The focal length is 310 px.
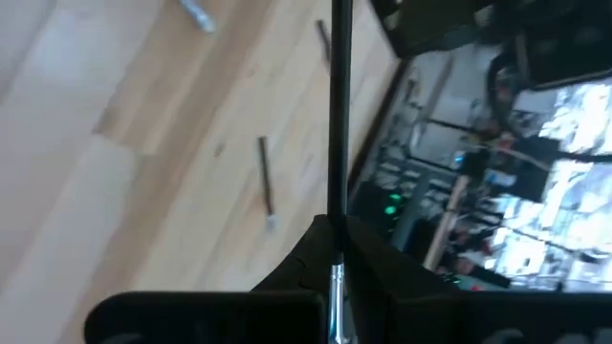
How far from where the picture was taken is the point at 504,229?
2981mm

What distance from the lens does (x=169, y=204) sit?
257mm

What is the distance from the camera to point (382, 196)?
2.933 m

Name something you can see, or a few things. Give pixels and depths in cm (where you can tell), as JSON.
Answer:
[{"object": "silvery stretch", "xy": [336, 275]}, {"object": "dark handle", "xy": [340, 114], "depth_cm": 9.9}]

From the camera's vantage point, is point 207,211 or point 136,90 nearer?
point 136,90

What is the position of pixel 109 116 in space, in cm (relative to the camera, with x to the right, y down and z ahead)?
(-12.6, -3.7, 19.7)

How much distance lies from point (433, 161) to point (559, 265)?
1446 millimetres

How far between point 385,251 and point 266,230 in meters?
0.324

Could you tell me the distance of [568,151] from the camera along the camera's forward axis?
2970mm

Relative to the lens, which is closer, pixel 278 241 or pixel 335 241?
pixel 335 241

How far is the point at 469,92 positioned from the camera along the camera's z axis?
355.2 cm

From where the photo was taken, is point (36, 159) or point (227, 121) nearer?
point (36, 159)

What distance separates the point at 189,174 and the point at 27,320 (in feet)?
0.455

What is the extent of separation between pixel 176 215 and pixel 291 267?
225 millimetres

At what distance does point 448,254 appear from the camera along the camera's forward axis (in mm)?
3096

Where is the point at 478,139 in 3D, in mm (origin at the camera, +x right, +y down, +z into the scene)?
(1833, -357, 3298)

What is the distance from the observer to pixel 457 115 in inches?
137.65

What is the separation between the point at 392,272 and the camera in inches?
2.60
